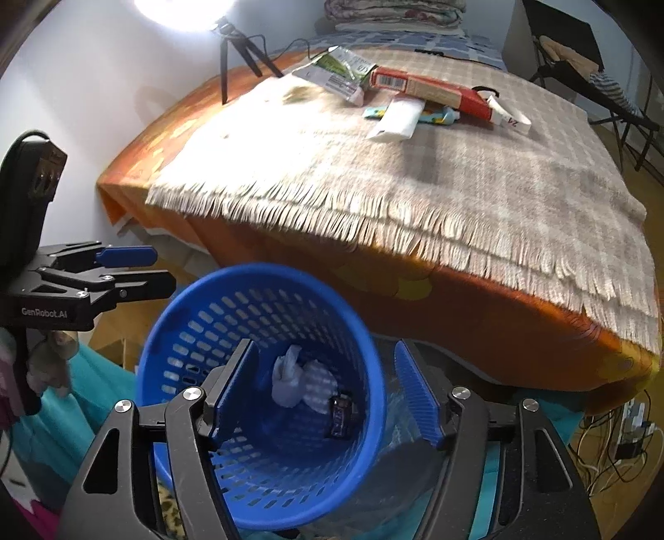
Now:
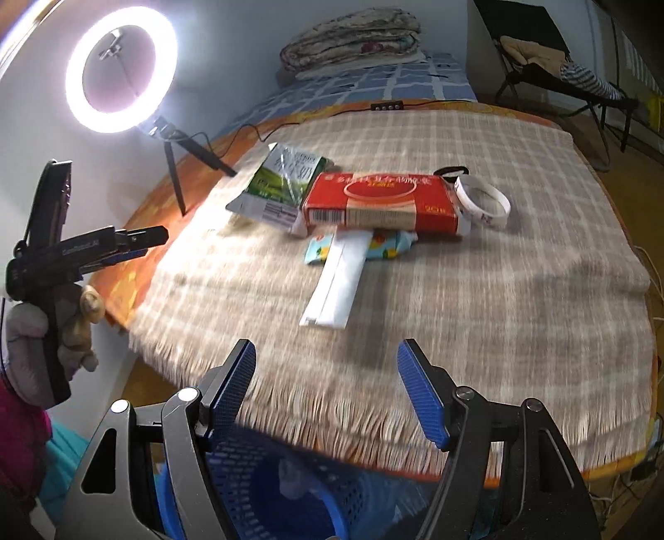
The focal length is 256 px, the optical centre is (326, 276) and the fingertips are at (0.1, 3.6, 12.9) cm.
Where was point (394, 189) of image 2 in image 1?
[442, 83]
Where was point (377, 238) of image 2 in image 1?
[427, 110]
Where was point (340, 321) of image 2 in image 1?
[407, 133]
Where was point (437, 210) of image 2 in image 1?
[477, 100]
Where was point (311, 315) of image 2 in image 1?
[381, 128]
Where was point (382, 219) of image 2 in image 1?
[434, 93]
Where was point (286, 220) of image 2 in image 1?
[346, 91]
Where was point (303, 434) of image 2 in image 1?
[360, 230]
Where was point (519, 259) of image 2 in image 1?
[539, 152]
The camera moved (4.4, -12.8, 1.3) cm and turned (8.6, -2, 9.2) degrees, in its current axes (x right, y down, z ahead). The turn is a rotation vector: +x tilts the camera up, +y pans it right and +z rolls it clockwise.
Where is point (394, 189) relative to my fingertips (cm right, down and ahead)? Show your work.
Same point in image 1: (442, 83)
Lens distortion: too large to triangulate
Depth by eye ≈ 22.7 cm
Right of the camera ≈ 6.4 cm
Down from the camera ≈ -8.3 cm
From the fingertips = (right, down, depth) - fingertips = (6.4, -8.3, 22.7) - (0.1, 3.6, 12.9) = (6.3, -11.9, 9.8) cm
If I closed now, would that point be between the fingertips? no
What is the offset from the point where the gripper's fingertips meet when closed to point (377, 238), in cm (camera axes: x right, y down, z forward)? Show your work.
Same point in image 1: (427, 110)
Lens distortion: too large to triangulate
Depth by eye ≈ 22.9 cm
Right of the camera ≈ 4.7 cm
Down from the camera ≈ -3.5 cm
From the fingertips = (right, down, depth) - fingertips = (4.7, -3.5, 22.9) - (0.1, 3.6, 12.9) = (4.6, -7.1, 10.0) cm
If I closed now, would that point be between the fingertips? no
